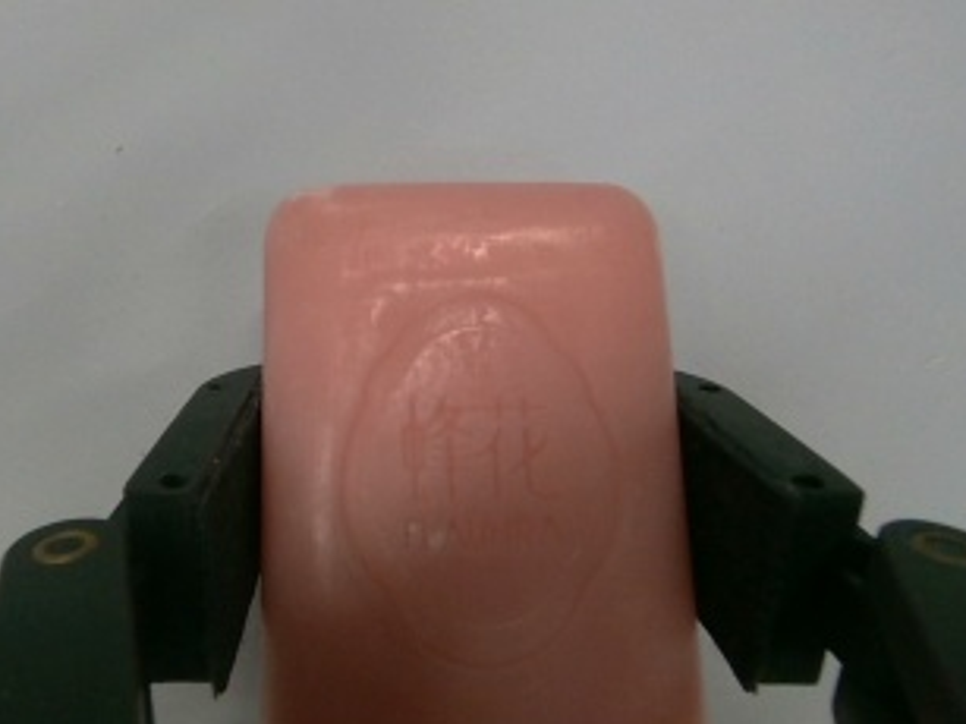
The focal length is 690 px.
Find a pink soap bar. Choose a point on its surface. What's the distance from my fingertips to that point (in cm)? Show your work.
Where the fingertips would meet: pixel (442, 423), depth ≈ 11.4 cm
Pink soap bar: pixel (479, 602), depth ≈ 7.6 cm
Forward = object depth - fingertip depth = 7.6 - 11.4 = -3.8 cm
Right of the fingertips ≈ 0.1 cm
Down from the fingertips ≈ 1.8 cm
Straight-line distance = √(forward² + right² + down²) = √((-3.8)² + 0.1² + 1.8²) = 4.2 cm
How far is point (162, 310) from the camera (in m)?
0.112
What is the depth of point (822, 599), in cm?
7.0
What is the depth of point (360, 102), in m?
0.119
